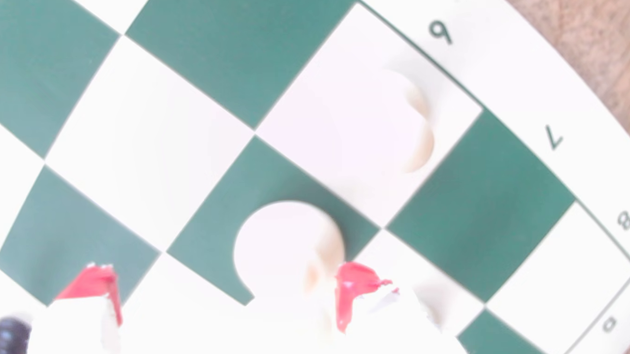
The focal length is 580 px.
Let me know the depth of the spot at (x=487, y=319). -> Approximately 14.1 centimeters.
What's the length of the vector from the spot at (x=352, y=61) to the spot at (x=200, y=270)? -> Approximately 6.1 centimeters.
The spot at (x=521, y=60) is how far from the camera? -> Approximately 12.0 centimeters.
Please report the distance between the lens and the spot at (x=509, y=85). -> Approximately 12.2 centimeters.
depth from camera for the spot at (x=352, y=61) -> Approximately 12.0 centimeters.
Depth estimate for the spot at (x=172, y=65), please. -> Approximately 11.9 centimeters.
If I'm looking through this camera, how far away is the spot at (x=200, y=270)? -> Approximately 13.4 centimeters.
